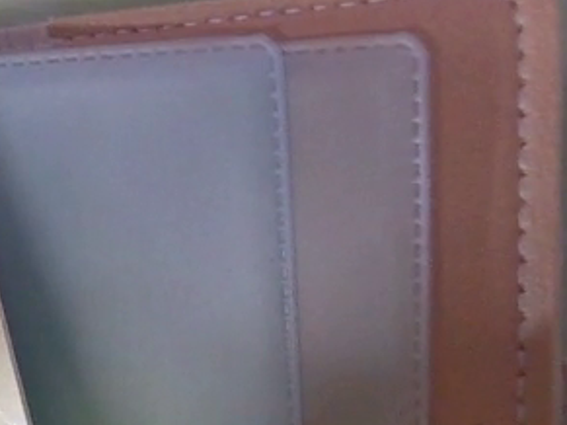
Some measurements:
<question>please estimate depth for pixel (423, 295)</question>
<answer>86 mm</answer>
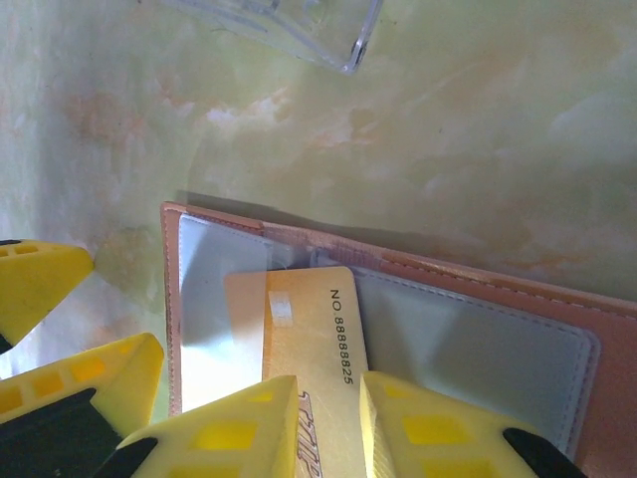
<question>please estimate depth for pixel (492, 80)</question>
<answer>80 mm</answer>
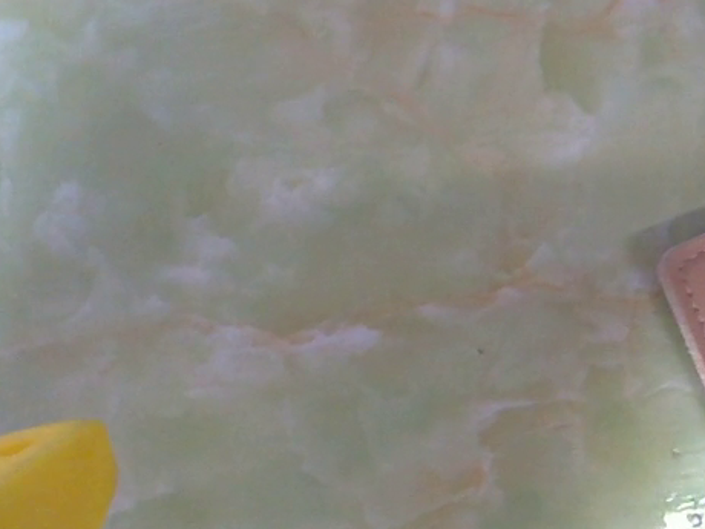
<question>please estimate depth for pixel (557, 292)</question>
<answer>120 mm</answer>
